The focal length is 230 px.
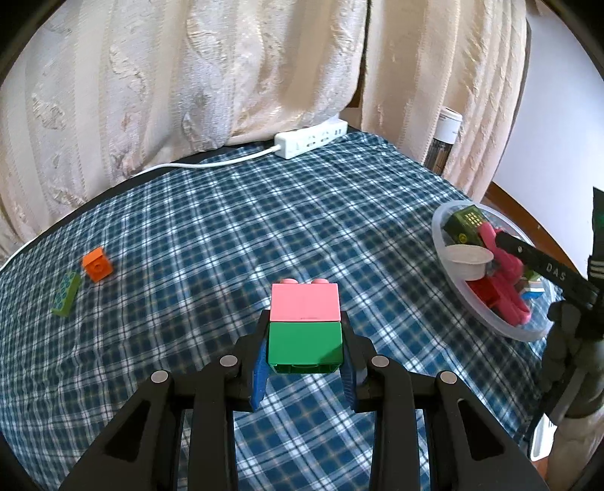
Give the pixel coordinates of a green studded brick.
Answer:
[66, 294]

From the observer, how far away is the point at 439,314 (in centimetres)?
19.9

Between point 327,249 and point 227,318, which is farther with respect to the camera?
point 327,249

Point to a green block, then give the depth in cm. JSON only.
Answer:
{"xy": [305, 345], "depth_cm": 9.2}

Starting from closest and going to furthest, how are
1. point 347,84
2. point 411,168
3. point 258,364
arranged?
point 258,364 → point 347,84 → point 411,168

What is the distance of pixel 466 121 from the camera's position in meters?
0.592

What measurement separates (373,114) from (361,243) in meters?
0.460

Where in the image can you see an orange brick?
(97,265)

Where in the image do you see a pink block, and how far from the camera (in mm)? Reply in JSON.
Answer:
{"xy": [305, 301], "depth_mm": 103}

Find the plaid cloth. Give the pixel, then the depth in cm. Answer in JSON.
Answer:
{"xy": [211, 234], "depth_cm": 25.9}

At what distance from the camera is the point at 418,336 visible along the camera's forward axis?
18.3 centimetres

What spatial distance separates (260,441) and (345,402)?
0.232ft

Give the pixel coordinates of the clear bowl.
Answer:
(440,230)

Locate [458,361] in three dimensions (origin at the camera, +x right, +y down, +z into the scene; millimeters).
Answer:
(145, 98, 165)

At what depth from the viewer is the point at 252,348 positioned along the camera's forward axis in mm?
84

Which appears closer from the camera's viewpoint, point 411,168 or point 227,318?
point 227,318

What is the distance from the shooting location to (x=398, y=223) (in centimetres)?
28.0

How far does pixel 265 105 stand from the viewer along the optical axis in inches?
15.31

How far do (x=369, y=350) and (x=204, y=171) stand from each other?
389 mm

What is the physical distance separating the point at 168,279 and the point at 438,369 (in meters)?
0.277

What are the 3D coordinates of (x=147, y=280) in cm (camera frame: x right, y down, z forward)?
(-16.9, 2.7, 21.2)

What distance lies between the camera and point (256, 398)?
0.067m

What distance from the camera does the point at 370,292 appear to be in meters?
0.216
